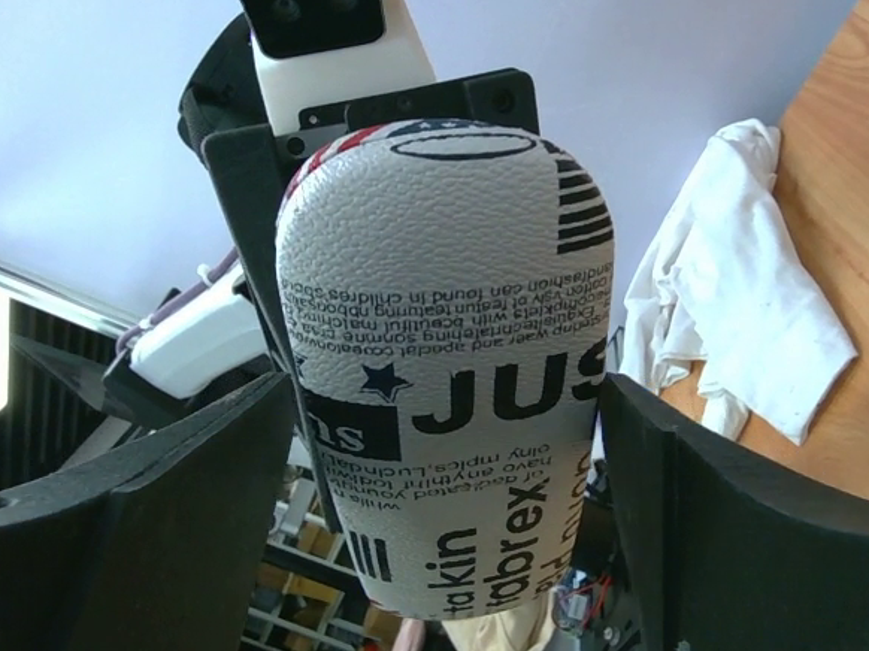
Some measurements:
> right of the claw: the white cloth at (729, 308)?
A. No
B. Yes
B.
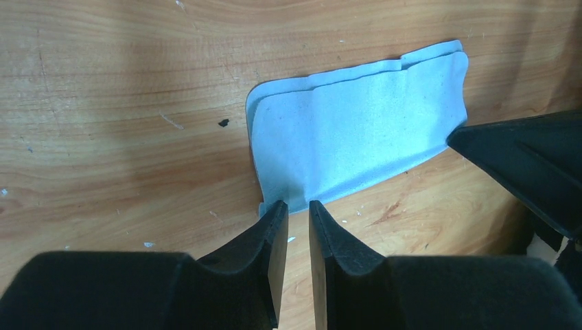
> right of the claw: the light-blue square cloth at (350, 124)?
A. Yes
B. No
A.
